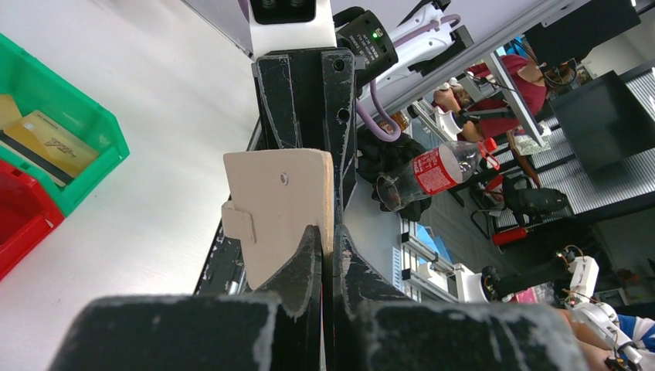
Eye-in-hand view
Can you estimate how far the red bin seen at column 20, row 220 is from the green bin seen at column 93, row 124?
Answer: 14 cm.
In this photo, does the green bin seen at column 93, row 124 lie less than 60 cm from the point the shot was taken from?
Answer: Yes.
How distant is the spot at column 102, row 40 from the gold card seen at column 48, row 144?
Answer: 22 cm.
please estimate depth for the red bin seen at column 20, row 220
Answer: 37 cm.
